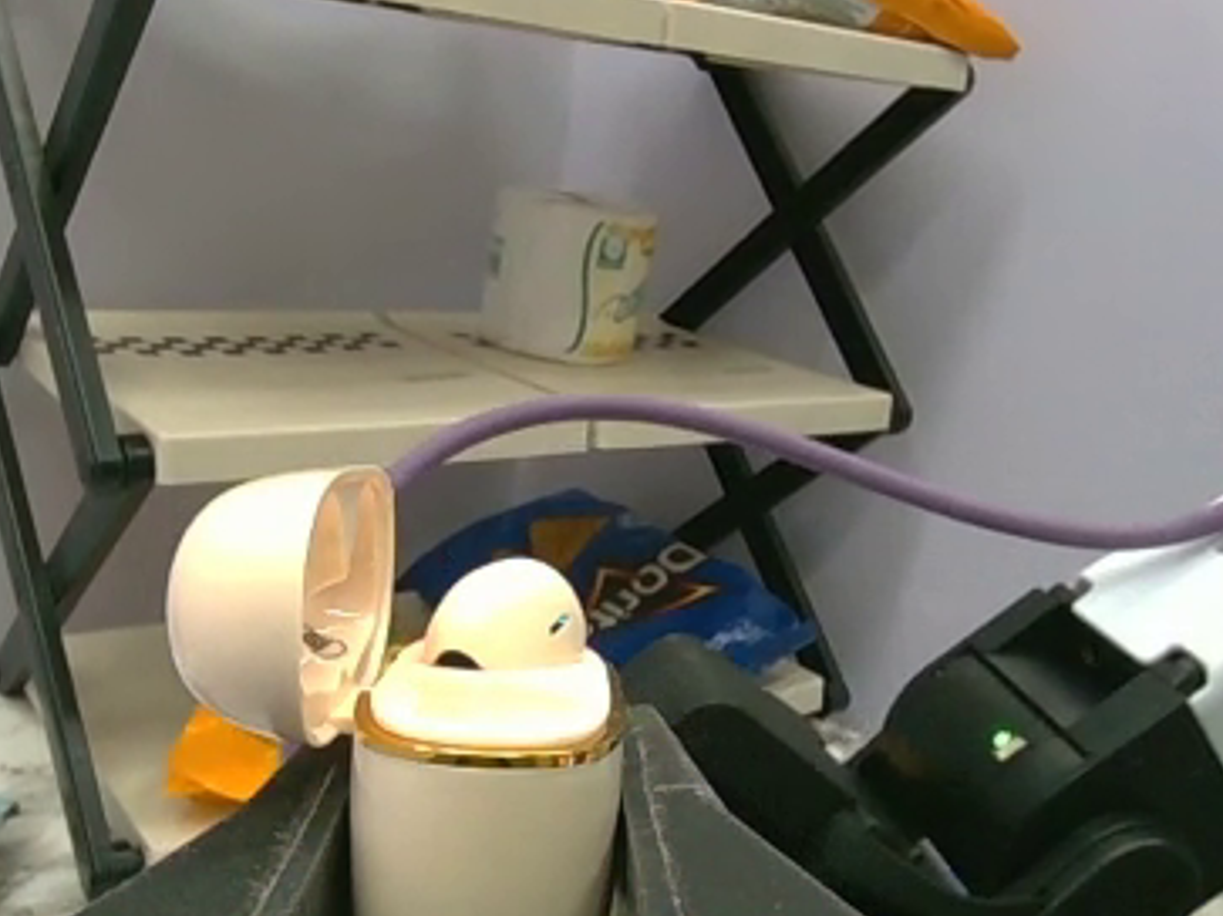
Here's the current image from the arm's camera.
**Question:** The earbud at 513,614 or the cream charging case, farther from camera?
**Answer:** Depth comparison of the earbud at 513,614 and the cream charging case: the farther is the earbud.

**Question:** Not the length, the width: how wide is the lid at 281,591 in mm?
**Answer:** The true width of the lid at 281,591 is 22 millimetres.

